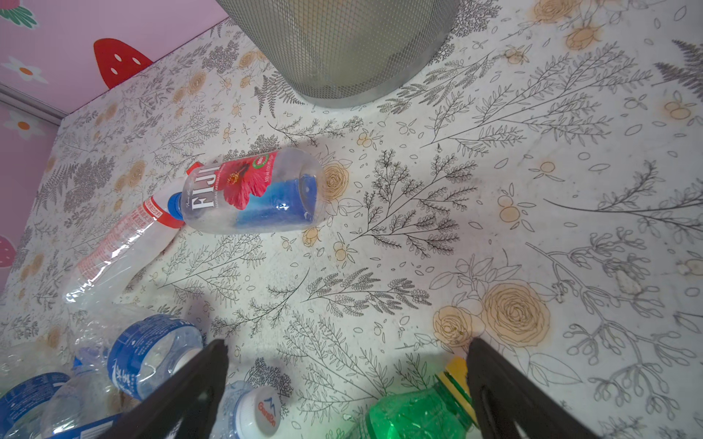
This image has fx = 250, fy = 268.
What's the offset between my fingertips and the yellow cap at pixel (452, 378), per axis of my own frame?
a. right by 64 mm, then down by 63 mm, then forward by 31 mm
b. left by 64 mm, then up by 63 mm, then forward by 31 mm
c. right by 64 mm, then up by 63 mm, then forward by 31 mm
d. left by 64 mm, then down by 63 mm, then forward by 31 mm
a
